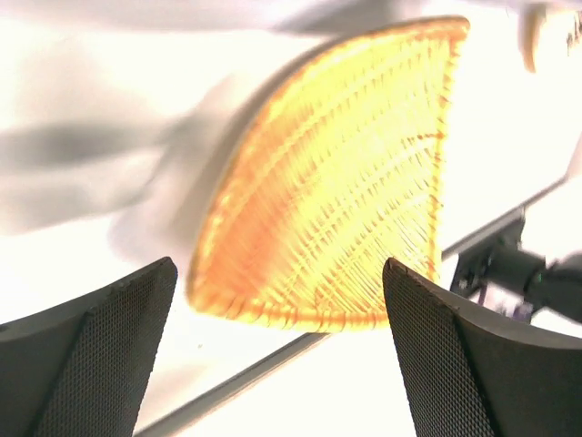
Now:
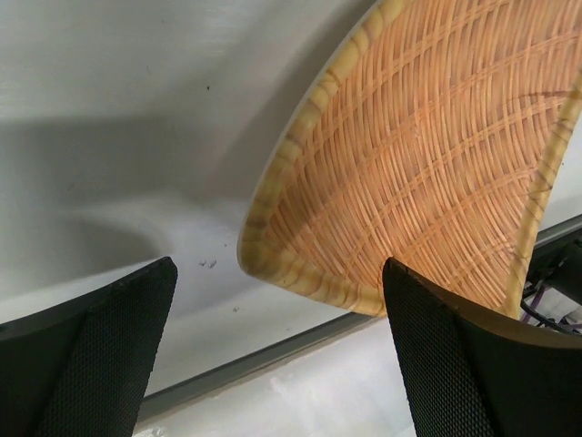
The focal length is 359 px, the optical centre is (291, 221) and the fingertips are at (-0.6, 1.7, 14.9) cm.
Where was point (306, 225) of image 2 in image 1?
[243, 267]
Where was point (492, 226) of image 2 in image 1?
[406, 242]
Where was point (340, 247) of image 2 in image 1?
[276, 280]
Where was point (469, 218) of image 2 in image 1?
[386, 239]
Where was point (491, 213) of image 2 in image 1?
[403, 232]
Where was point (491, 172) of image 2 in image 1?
[395, 200]
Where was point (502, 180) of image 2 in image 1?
[405, 205]
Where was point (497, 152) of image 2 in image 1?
[396, 184]
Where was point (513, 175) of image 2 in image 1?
[413, 200]
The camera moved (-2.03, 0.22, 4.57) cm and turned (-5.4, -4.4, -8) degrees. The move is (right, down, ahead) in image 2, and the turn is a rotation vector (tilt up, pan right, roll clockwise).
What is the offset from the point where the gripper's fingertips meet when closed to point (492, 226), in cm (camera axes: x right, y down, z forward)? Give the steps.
In image 1: (406, 242)
Lens distortion: small
With the camera's turn undone = (406, 242) rotated by (5.4, 4.4, 8) degrees = (435, 226)
Parallax in x = 435 − 492 = -57 px
Pixels from centre = 435 − 291 = 144 px
Depth = (focal length × move right − pixels from centre × move ahead) ÷ parallax = (359 × (-2.03) − 144 × 4.57) ÷ (-57) = (-728.77 − 658.08) ÷ (-57) = -1386.85 ÷ (-57) = 24.3 cm
Right of the camera ≈ 13.8 cm
Down from the camera ≈ 0.3 cm
Offset = (right, down, depth) − fingertips = (13.8, 0.3, 24.3) − (-0.6, 1.7, 14.9) = (14.4, -1.4, 9.4) cm
Between the fingers? no
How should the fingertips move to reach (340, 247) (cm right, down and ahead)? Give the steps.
In image 1: (276, 280)
Lens distortion: small
With the camera's turn undone = (276, 280) rotated by (5.4, 4.4, 8) degrees = (298, 245)
Parallax in x = 298 − 340 = -42 px
Pixels from centre = 298 − 291 = 7 px
Depth = (focal length × move right − pixels from centre × move ahead) ÷ parallax = (359 × (-2.03) − 7 × 4.57) ÷ (-42) = (-728.77 − 31.99) ÷ (-42) = -760.76 ÷ (-42) = 18.1 cm
Right of the camera = (x − centre x) × depth ÷ focal length = (340 − 291) × 18.1 ÷ 359 = 2.5 cm
Down from the camera = (y − centre y) × depth ÷ focal length = (247 − 221) × 18.1 ÷ 359 = 1.3 cm
Offset = (right, down, depth) − fingertips = (2.5, 1.3, 18.1) − (-0.6, 1.7, 14.9) = (3.1, -0.4, 3.2) cm
Between the fingers? no
